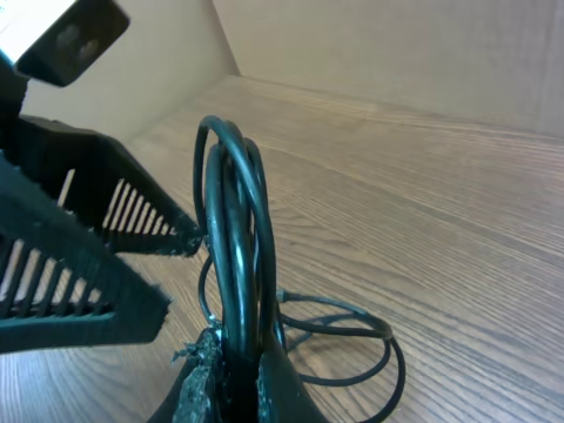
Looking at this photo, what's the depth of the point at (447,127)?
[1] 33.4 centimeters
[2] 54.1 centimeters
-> 2
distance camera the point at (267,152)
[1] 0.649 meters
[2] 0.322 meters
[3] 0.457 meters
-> 1
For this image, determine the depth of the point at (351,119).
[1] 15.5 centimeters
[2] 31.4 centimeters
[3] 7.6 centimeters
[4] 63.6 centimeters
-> 4
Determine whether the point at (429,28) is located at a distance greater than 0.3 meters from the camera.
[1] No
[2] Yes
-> 2
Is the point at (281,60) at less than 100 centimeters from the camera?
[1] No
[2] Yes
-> 2
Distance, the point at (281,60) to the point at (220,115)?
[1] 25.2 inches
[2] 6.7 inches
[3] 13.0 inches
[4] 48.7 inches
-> 2
